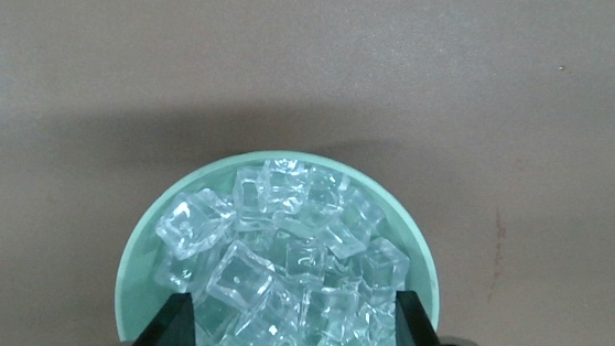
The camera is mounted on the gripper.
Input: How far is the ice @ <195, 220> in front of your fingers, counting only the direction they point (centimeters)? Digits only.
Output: 2.6
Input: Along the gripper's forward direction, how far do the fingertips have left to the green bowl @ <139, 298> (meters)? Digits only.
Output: 0.020
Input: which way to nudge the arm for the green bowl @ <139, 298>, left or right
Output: left
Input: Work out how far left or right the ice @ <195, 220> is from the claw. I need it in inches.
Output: left 1.7
